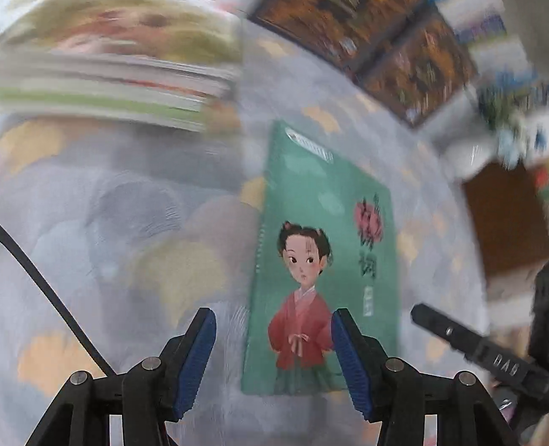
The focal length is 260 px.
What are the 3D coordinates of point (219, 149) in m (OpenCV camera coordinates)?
(-0.039, -0.053, 0.178)

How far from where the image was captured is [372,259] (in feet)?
0.746

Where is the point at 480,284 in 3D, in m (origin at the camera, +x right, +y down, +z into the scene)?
(0.486, 0.130, 0.456)

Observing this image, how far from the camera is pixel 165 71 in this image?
115mm

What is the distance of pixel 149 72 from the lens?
0.112 m

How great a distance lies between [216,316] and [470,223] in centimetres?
69.1

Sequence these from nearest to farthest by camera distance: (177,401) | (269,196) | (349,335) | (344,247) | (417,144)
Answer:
(177,401)
(349,335)
(269,196)
(344,247)
(417,144)

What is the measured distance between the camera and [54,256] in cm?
9.6

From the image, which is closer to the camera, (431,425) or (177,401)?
(177,401)

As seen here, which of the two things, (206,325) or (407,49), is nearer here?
(206,325)

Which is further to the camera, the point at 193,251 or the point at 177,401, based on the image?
the point at 193,251

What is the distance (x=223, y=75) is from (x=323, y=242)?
0.456 feet

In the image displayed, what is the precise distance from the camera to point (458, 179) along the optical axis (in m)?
0.541

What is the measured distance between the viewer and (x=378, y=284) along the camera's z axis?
0.220m

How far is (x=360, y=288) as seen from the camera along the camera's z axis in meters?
0.205

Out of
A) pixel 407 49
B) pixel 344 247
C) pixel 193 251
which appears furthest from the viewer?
pixel 407 49

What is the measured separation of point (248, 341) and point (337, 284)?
86mm

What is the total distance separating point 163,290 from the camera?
0.124m

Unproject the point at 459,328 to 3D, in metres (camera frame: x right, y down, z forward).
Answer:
(0.127, 0.068, 0.133)

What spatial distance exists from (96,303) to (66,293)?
18mm

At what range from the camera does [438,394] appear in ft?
0.182

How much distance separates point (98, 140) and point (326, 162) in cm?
19.5

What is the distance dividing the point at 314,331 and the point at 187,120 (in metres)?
0.161
